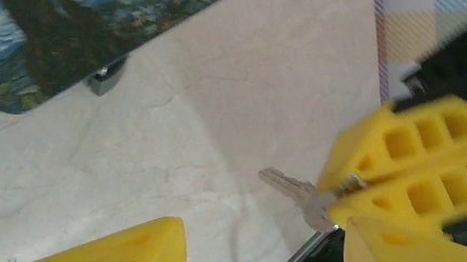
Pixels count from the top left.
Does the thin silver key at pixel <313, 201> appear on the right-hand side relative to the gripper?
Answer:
Yes
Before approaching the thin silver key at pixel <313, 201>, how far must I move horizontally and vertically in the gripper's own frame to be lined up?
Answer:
Move 0.7 in to the right and 1.4 in down.
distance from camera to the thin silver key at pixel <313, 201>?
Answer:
Depth: 6.1 in.
